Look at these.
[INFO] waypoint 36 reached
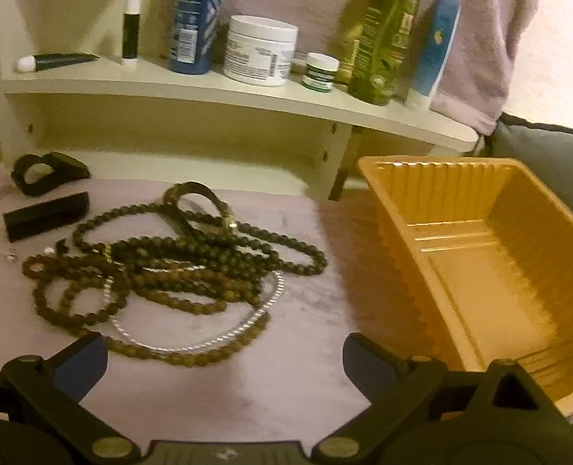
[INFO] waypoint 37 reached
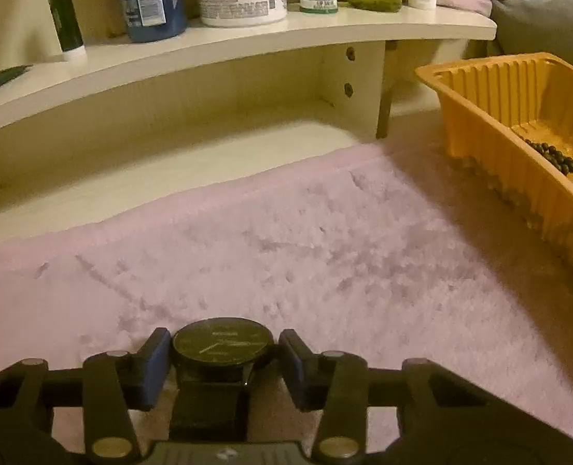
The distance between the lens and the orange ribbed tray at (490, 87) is 11.3 inches.
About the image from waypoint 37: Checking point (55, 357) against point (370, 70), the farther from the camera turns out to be point (370, 70).
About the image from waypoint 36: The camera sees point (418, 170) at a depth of 14.0 inches.
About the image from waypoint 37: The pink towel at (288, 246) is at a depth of 8.3 inches.
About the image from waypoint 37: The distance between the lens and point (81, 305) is 7.0 inches.
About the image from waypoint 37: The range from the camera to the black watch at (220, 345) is 5.3 inches.
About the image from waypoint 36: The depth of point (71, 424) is 2.3 inches.
